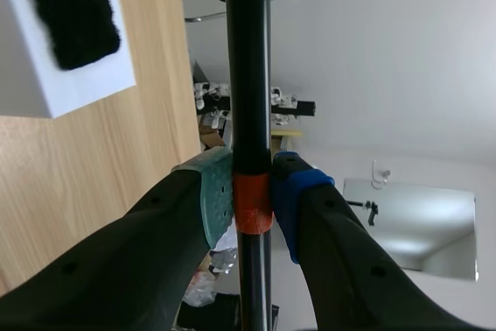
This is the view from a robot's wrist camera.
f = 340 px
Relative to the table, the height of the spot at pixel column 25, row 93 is 63 mm.
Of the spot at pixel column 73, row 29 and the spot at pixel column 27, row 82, the spot at pixel column 73, row 29 is higher.
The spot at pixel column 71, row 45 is 90 mm above the table.
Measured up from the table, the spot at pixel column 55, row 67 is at 83 mm.
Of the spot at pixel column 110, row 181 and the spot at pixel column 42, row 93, the spot at pixel column 110, row 181 is lower.
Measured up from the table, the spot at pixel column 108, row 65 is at 84 mm.
